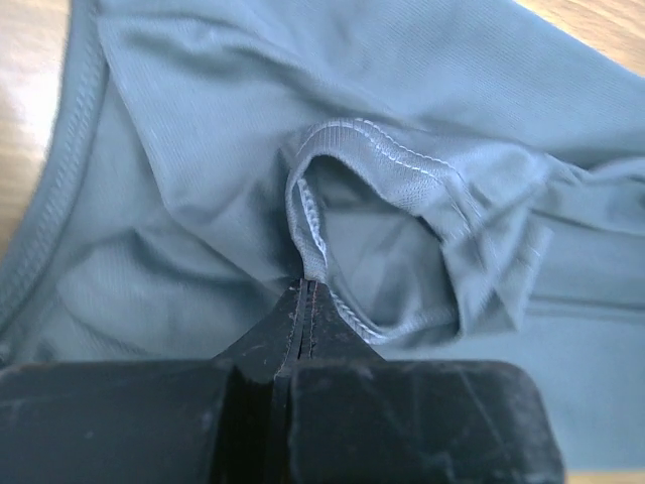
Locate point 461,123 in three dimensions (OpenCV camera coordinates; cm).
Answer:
(6.4, -5.9, 18.6)

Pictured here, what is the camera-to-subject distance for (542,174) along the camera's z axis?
19.4 cm

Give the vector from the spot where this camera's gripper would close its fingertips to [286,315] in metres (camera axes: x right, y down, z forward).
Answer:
(-0.005, 0.002, -0.042)

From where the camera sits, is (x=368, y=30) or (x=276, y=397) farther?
(x=368, y=30)

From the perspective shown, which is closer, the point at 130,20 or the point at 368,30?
the point at 130,20

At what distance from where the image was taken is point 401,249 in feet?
0.599

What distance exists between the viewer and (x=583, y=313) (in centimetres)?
22.4

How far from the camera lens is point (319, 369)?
0.112ft

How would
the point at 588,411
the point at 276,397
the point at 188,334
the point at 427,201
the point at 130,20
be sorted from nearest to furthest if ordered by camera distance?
the point at 276,397 → the point at 130,20 → the point at 188,334 → the point at 427,201 → the point at 588,411

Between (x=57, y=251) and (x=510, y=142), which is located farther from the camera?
(x=510, y=142)

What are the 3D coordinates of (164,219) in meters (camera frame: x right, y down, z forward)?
(-0.060, -0.011, 0.147)

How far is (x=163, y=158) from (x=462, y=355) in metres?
0.164

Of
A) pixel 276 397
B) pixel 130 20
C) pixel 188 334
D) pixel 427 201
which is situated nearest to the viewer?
pixel 276 397

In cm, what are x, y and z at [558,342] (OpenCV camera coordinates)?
(13.1, 5.3, 22.0)

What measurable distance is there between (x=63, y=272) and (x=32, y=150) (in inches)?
1.68

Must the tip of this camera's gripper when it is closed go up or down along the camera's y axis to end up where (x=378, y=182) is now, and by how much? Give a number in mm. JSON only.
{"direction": "up", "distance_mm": 44}

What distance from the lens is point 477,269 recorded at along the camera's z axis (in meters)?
0.181

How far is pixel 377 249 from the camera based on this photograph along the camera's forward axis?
0.179 meters

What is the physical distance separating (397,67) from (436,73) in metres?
0.020

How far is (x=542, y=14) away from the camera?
0.192 m

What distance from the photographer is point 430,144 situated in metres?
0.176

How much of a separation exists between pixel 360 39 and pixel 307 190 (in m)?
0.066

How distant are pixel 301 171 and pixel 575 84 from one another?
0.504 ft

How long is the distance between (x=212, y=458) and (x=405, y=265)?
15.7 centimetres

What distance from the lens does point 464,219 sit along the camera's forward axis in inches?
7.14

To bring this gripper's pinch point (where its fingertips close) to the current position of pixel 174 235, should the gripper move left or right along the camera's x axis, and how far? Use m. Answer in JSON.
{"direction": "left", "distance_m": 0.051}

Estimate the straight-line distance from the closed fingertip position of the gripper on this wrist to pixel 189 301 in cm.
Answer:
4.6
